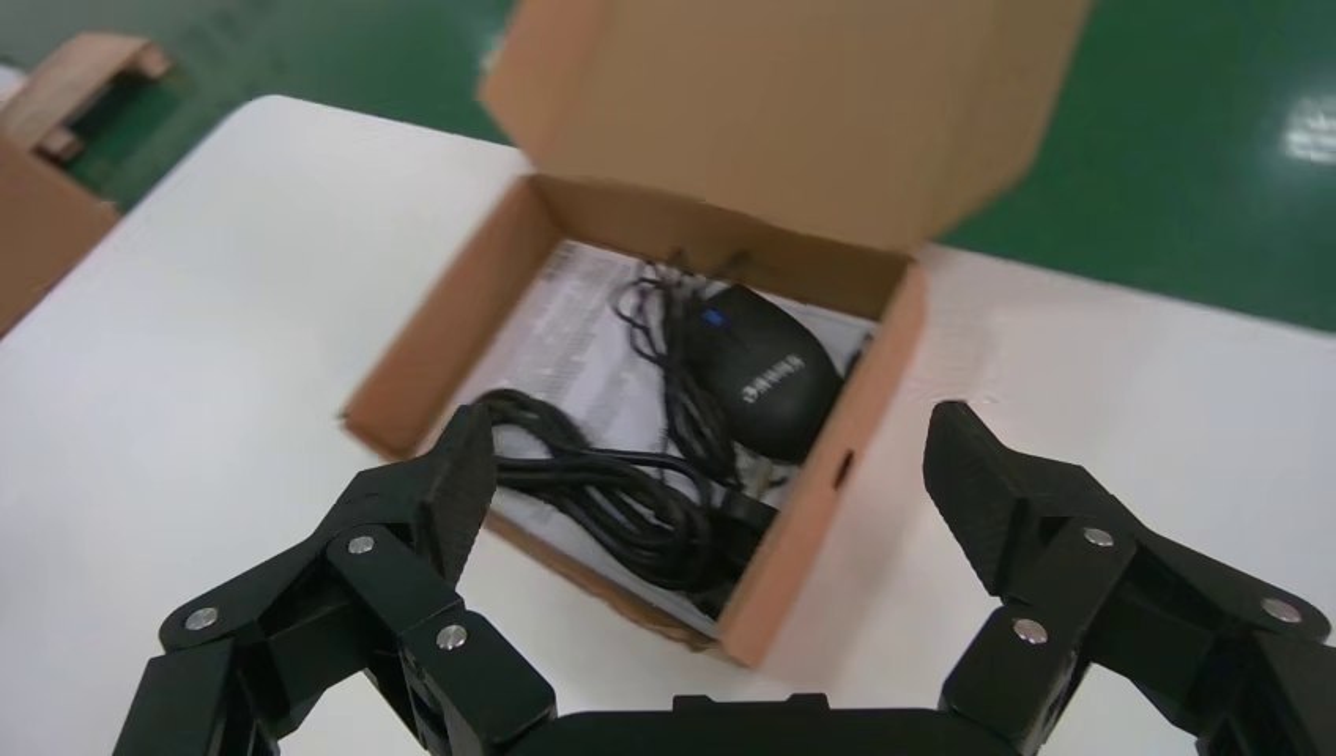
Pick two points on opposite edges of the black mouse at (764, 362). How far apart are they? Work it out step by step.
Actual size: about 5.6 cm
Opposite edges: (727, 419), (794, 318)
Size in the image = sqrt((794 - 727)^2 + (419 - 318)^2) = 121 px
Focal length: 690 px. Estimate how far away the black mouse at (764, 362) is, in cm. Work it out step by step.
Depth = focal length * actual size / size in the image = 690 * 5.6 / 121 = 31.9 cm
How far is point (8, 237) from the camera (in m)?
1.139
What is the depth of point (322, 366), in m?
0.451
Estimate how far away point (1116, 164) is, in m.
0.354
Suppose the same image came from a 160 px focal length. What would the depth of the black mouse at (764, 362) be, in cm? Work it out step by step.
Depth = focal length * actual size / size in the image = 160 * 5.6 / 121 = 7.4 cm
